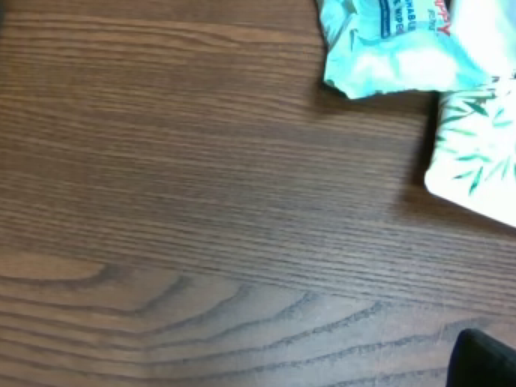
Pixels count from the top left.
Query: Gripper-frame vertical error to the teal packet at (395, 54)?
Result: up by 2.2 centimeters
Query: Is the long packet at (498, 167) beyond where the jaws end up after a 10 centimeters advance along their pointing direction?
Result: yes
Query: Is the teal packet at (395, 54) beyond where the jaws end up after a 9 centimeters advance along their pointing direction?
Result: yes
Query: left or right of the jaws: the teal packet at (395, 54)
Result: right
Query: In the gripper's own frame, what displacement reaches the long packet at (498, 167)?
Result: right by 14.7 centimeters / down by 2.0 centimeters / forward by 13.6 centimeters
